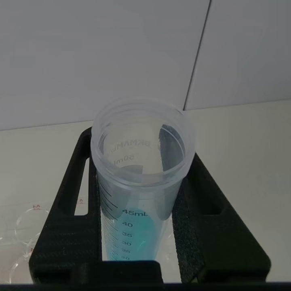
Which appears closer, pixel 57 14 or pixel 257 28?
pixel 57 14

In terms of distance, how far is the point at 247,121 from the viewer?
0.433 m

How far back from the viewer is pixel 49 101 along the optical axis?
0.353 meters

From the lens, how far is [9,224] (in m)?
0.273

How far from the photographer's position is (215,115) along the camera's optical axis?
0.435 metres

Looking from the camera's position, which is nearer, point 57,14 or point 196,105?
point 57,14

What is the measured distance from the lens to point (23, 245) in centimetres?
25.9

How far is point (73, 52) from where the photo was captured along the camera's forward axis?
311mm

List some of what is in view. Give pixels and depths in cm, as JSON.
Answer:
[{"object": "bench", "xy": [279, 181], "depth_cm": 35.9}]

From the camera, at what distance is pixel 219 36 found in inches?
13.80

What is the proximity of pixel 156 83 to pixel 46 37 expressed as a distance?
163 millimetres

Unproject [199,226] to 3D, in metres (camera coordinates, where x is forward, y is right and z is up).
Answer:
(0.076, 0.015, -0.023)

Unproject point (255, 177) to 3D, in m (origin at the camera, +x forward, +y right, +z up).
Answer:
(0.359, 0.141, -0.042)

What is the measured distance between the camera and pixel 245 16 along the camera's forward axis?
33.9cm

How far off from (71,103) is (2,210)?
169mm

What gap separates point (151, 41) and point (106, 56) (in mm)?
61

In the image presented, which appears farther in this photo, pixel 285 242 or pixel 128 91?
pixel 128 91

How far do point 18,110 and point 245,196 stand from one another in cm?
32.2
